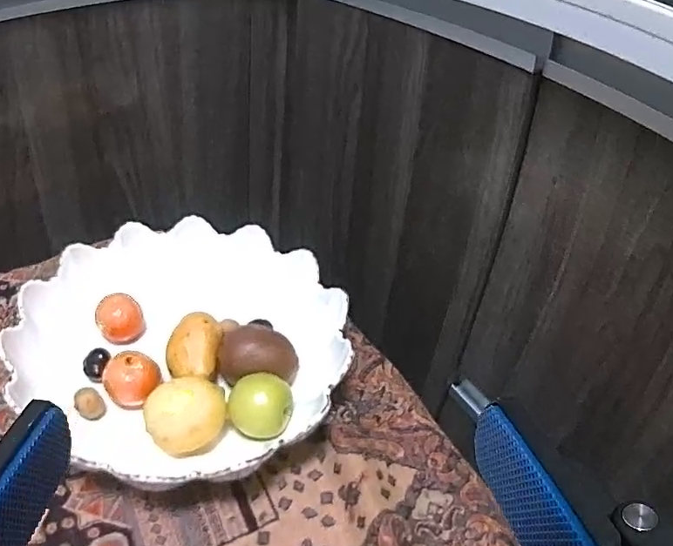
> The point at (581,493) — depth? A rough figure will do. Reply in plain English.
80 mm, roughly.
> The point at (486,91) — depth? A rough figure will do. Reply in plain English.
400 mm, roughly.
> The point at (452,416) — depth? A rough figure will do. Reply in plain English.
569 mm, roughly.
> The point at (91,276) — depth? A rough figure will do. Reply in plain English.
467 mm, roughly.
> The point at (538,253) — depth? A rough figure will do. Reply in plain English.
414 mm, roughly.
